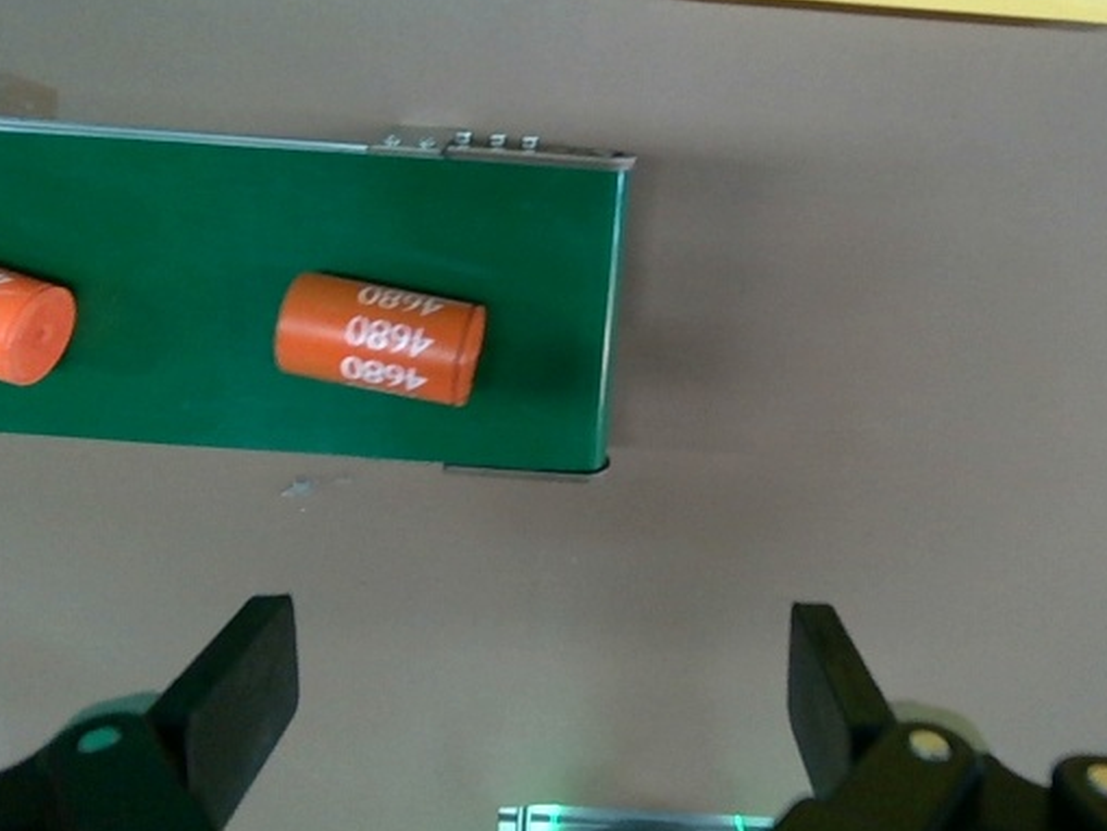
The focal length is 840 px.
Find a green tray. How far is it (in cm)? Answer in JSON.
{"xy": [177, 236], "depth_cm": 37.5}
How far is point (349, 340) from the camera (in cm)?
37.0
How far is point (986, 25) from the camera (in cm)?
40.6
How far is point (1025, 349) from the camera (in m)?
0.467
